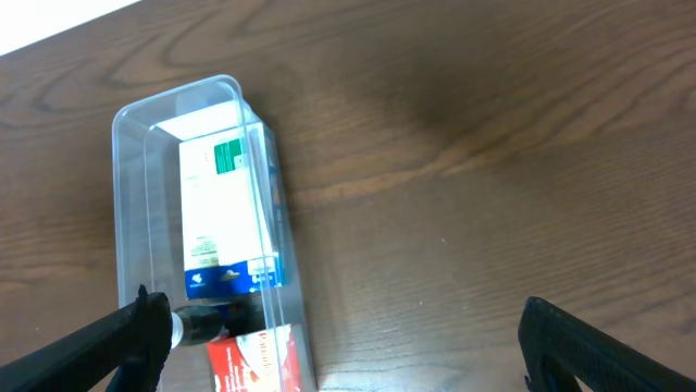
The sideways correction needed to align the end effector with the container at <197, 230> is 15 centimeters to the left.
The depth at the container at <197, 230> is 36 centimeters.
